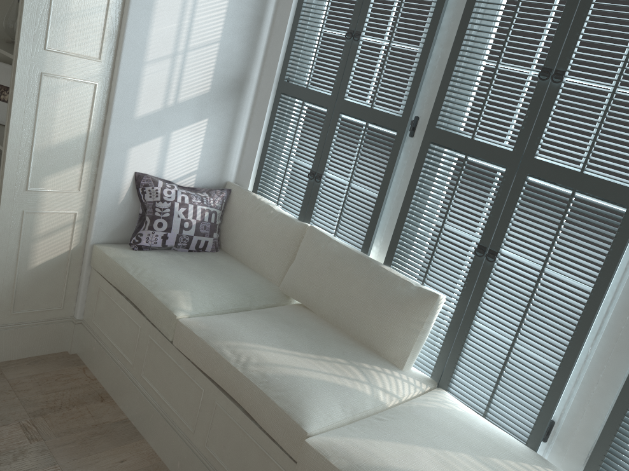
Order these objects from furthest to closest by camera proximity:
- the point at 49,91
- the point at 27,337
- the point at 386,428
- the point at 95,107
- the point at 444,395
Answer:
the point at 27,337 > the point at 95,107 > the point at 49,91 > the point at 444,395 > the point at 386,428

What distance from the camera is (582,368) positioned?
6.48 ft

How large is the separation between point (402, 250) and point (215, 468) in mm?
1134

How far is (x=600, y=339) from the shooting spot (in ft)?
6.28

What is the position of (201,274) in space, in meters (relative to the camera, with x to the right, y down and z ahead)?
(-0.52, 0.18, 2.62)

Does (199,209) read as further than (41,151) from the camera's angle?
Yes

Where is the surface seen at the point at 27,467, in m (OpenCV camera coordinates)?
(-1.08, 0.87, 2.12)

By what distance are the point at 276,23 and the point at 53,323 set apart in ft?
6.24

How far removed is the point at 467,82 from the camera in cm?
225

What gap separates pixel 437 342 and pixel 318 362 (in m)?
0.59

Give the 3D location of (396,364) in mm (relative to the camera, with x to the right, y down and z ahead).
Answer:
(331, 518, 2264)

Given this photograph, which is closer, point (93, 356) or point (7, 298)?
point (7, 298)

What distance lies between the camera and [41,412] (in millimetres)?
2430

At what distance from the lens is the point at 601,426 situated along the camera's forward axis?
6.29 ft

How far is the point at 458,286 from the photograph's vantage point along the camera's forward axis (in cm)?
223

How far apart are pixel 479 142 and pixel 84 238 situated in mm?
1880

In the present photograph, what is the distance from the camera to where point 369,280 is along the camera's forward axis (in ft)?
7.85

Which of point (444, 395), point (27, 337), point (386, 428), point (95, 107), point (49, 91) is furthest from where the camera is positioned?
point (27, 337)

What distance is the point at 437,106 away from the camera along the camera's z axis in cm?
227

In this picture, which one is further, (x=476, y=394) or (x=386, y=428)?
(x=476, y=394)

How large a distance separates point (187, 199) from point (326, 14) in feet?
3.69

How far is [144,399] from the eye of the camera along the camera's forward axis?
2.43 meters

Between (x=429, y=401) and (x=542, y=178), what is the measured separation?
91cm
